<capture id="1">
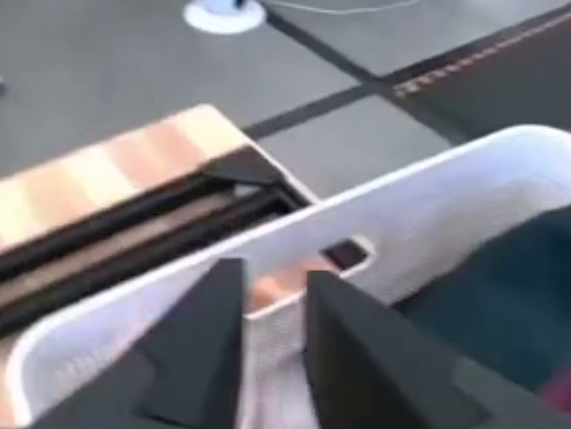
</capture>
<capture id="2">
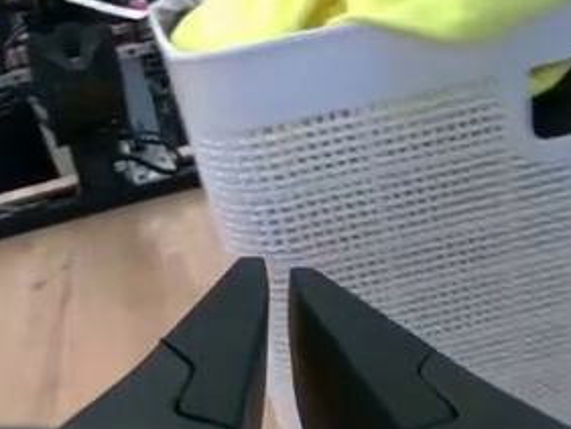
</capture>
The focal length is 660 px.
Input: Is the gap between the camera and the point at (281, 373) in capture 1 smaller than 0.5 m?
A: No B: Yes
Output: B
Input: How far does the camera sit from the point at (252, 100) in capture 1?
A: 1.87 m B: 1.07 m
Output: A
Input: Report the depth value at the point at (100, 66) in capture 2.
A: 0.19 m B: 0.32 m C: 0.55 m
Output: C
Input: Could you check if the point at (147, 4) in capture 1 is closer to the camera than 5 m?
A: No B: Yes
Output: B
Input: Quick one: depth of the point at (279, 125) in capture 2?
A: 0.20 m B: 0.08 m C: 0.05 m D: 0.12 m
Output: A
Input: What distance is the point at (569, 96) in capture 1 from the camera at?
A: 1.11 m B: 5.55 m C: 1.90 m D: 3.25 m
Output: C
